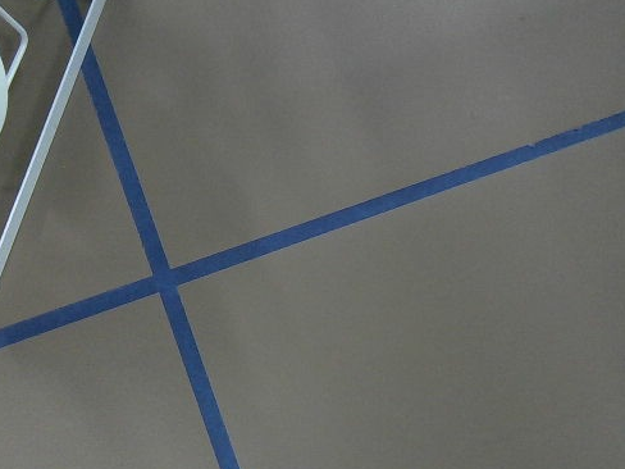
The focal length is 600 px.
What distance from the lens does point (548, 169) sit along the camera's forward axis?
36.4 cm

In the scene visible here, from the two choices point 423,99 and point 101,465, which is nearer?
point 101,465

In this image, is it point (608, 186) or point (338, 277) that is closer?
point (338, 277)

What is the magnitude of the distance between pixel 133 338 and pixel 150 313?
0.054ft

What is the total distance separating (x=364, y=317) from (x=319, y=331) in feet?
0.09

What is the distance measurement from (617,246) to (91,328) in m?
0.31

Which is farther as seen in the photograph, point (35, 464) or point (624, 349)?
point (624, 349)

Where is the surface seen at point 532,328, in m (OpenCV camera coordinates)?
(0.131, 0.056, 0.353)

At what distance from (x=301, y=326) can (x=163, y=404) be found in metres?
0.09

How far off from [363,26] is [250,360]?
0.21 meters

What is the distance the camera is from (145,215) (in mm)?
335

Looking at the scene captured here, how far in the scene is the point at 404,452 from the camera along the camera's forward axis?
13.32 inches

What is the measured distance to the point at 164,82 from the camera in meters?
0.34

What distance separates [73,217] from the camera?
13.04 inches

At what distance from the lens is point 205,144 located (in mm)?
343

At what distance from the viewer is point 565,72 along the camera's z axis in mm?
371

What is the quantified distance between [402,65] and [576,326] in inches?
7.44

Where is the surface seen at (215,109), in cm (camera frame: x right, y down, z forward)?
(-5.6, -7.2, 34.5)

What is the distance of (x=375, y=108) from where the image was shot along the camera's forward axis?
356 mm

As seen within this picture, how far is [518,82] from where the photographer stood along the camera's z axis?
0.37m

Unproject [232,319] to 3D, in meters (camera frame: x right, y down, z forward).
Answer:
(-0.045, 0.048, 0.335)
